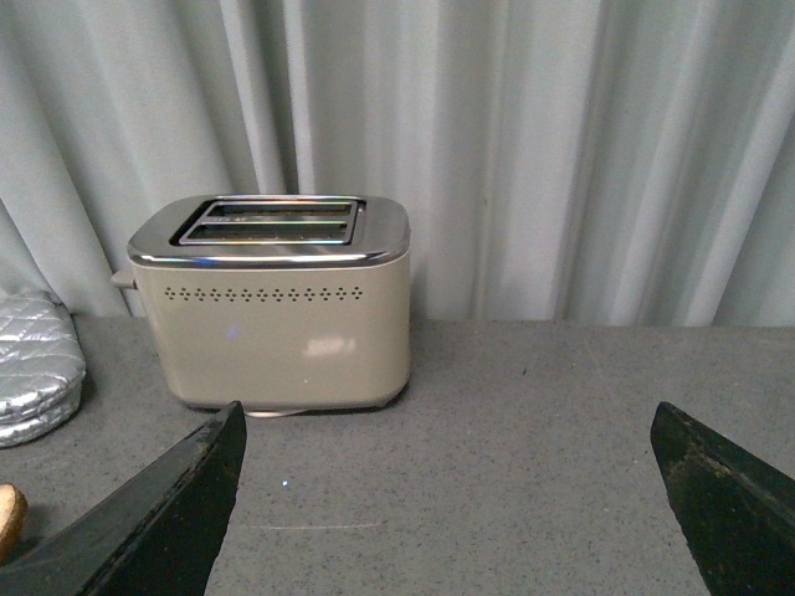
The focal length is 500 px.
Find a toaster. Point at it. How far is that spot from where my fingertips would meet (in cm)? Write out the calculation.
Where the fingertips would meet: pixel (437, 415), depth ≈ 10.0 cm
Toaster: pixel (275, 297), depth ≈ 42.2 cm
Forward = object depth − fingertip depth = 42.2 − 10.0 = 32.2 cm
Right of the fingertips ≈ -11.3 cm
Down from the fingertips ≈ -2.8 cm
Straight-line distance = √(forward² + right² + down²) = √(32.2² + (-11.3)² + (-2.8)²) = 34.2 cm
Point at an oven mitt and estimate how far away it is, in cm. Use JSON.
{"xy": [42, 363], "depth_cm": 51.3}
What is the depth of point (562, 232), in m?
0.601
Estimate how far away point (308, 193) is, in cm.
59.7
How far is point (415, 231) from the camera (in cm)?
63.0
